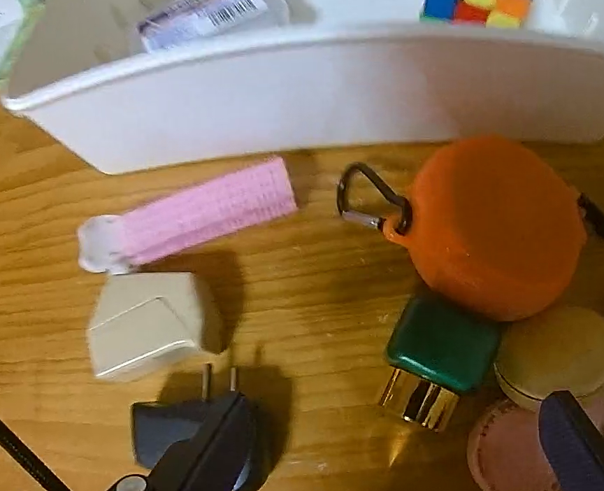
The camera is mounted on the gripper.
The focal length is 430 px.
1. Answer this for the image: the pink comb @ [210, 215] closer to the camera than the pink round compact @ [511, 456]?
Nope
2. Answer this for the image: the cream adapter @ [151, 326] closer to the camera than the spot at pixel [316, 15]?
Yep
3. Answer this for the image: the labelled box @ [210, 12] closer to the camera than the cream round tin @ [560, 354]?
Nope
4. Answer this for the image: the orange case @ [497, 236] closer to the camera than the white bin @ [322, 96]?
Yep
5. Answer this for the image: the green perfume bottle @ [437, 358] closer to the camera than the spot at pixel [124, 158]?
Yep
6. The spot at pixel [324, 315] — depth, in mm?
182
